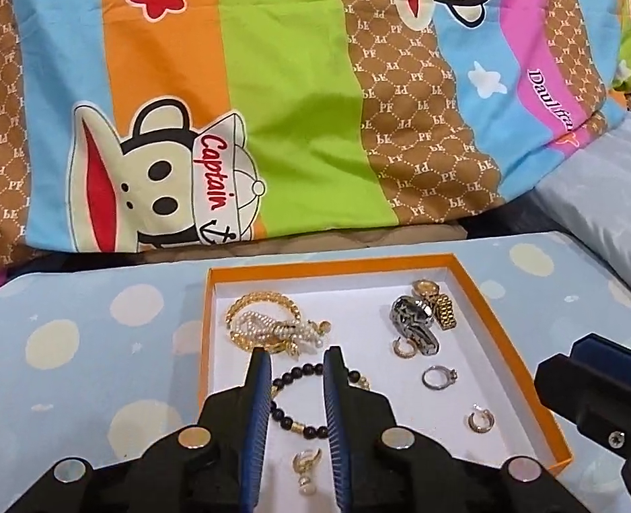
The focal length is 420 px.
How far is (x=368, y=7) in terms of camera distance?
0.447m

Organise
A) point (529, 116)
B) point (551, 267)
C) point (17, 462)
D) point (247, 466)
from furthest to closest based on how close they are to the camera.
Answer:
point (529, 116)
point (551, 267)
point (17, 462)
point (247, 466)

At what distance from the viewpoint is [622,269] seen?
0.354 metres

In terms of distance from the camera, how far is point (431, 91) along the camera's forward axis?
476mm

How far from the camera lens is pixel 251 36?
0.418 meters

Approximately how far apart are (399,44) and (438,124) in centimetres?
11.7

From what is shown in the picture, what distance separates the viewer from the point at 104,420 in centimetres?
23.6

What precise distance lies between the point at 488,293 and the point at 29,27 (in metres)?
0.539

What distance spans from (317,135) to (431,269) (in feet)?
0.692

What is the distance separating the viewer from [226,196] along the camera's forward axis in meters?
0.435

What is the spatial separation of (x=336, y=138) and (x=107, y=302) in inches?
12.06

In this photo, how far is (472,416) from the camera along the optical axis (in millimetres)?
248

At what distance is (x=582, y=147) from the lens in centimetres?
53.0

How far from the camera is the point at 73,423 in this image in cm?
23.0

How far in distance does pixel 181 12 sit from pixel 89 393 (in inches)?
15.48

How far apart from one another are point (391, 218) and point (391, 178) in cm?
4.8

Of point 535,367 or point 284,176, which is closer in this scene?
point 535,367

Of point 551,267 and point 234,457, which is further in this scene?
point 551,267

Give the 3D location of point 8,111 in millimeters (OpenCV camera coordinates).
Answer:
(-359, -170, 367)

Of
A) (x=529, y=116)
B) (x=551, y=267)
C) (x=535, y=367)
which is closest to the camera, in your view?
(x=535, y=367)

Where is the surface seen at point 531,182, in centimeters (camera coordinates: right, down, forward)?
(27.1, -9.1, 46.3)

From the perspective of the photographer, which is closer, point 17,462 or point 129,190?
point 17,462

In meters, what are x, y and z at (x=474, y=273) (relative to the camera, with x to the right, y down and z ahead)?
(0.151, 0.016, 0.373)
